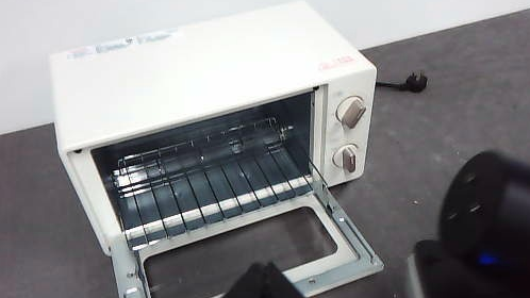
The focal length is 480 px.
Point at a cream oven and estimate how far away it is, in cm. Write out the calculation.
Location: (202, 65)
Edge pixels: (85, 212), (371, 114)
Size in pixels = √((371 - 85)² + (212 - 114)²) = 302 px
True size ≈ 35.6 cm
Distance = focal length · true size / size in pixels = 480 · 35.6 / 302 = 56.6 cm
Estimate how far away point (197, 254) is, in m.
0.630
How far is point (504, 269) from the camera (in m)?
0.266
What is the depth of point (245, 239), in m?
0.644
